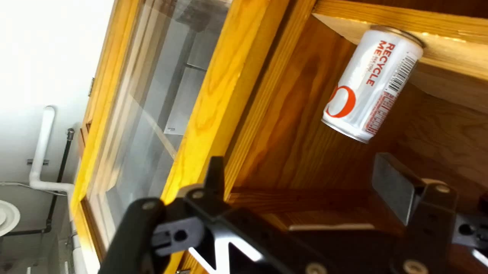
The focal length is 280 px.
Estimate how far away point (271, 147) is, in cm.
43.0
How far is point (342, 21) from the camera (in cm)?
32.6
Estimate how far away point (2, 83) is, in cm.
215.9
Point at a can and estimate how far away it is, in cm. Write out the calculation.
Position in the image: (389, 51)
Opposite edges: (342, 133), (401, 30)
Span in the image = √((401 - 342)² + (133 - 30)²) = 119 px
Real span ≈ 11.1 cm
Distance = focal length × real span / span in the image = 280 × 11.1 / 119 = 26.1 cm
